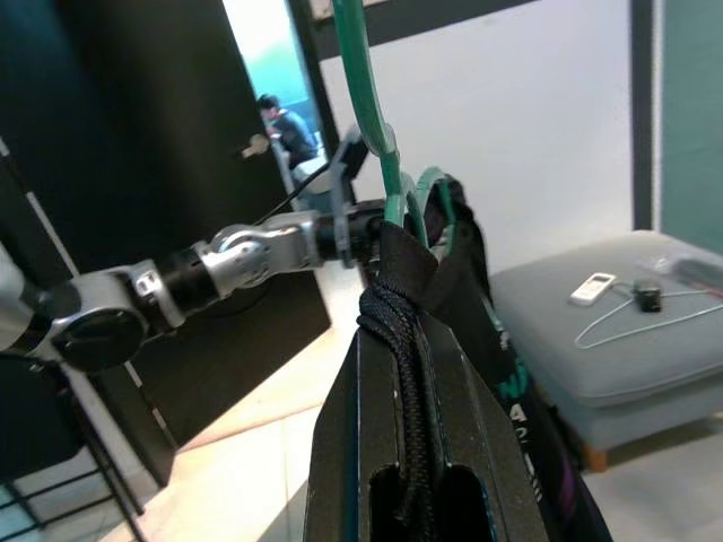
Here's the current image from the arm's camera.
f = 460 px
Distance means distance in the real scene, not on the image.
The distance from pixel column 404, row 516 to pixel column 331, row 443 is 1.4 cm.
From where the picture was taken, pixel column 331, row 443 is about 6.8 cm away.
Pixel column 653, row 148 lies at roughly 107.3 cm from the camera.
